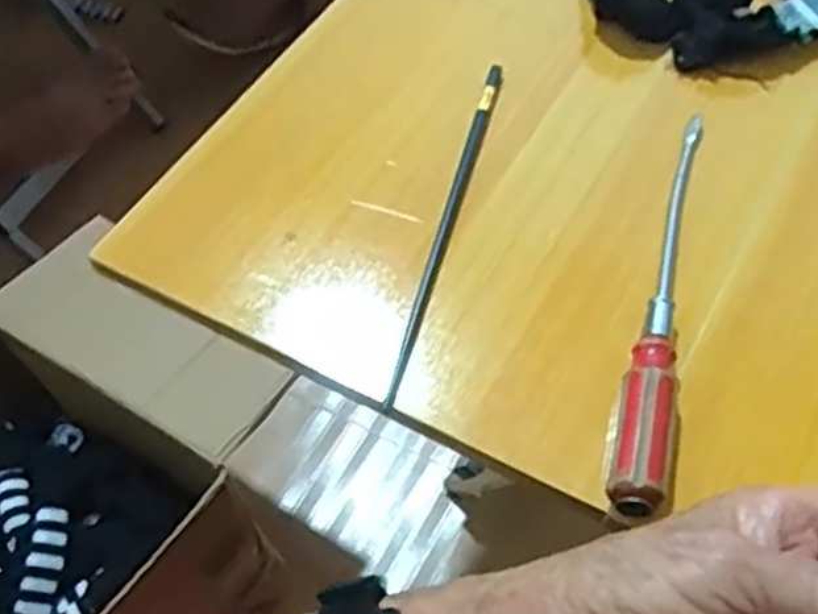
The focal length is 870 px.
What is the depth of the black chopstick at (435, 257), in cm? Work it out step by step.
Endpoints: (499, 64), (384, 409)
True size ≈ 19.2 cm
Size in pixels = √((499 − 384)² + (409 − 64)²) = 364 px
Distance = focal length × true size / size in pixels = 870 × 19.2 / 364 = 45.9 cm
